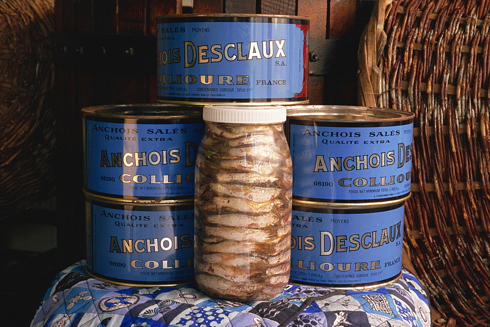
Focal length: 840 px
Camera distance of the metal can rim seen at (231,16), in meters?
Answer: 1.036 m
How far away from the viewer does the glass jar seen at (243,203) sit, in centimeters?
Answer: 97.7 cm
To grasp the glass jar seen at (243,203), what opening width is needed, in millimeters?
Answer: 113 mm
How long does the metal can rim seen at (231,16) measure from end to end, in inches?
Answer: 7.7 in
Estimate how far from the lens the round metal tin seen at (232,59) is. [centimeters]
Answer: 104.3 cm
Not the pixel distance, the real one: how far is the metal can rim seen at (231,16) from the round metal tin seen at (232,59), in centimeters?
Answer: 5.3 cm
